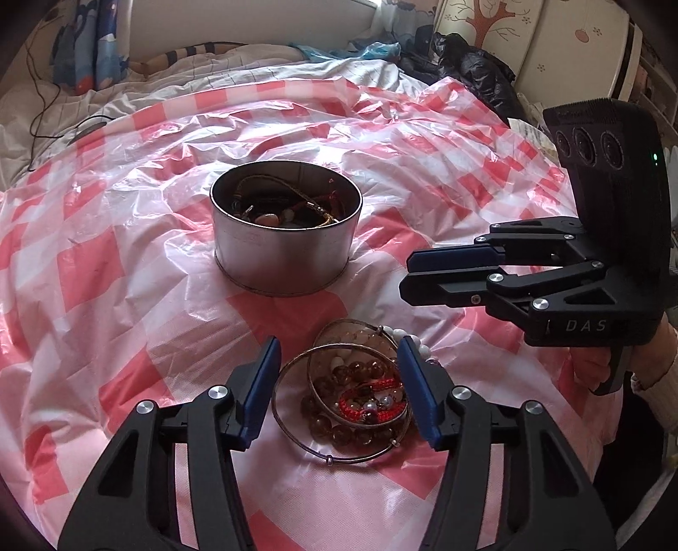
what is distance of point 446,296 to the camera
a. 0.117m
b. 0.065m
a. 0.117m
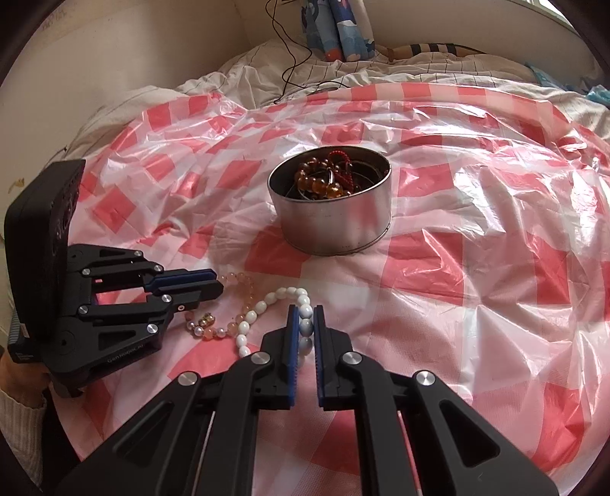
what is distance of point 498,315 to the camera
a. 0.103m
b. 0.185m
c. 0.596m
d. 0.332m
a. 0.103m
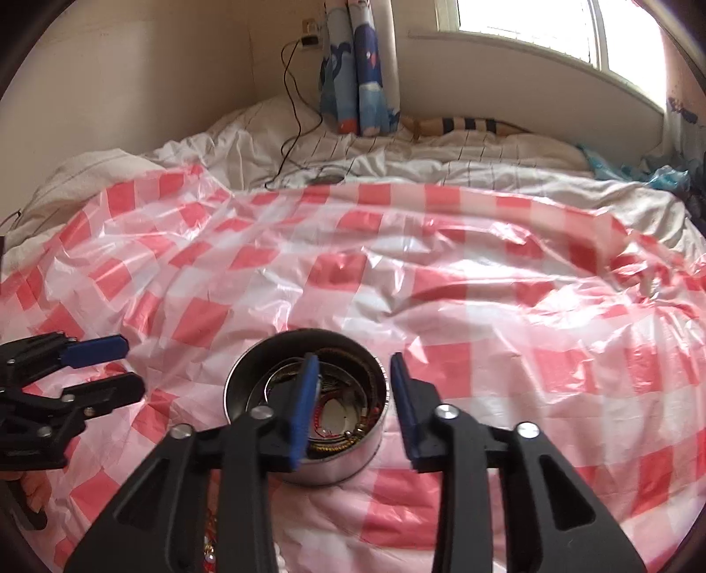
what is distance of point 269,298 to the camera
a. 0.464m
b. 0.261m
c. 0.826m
d. 1.470m
b. 0.261m
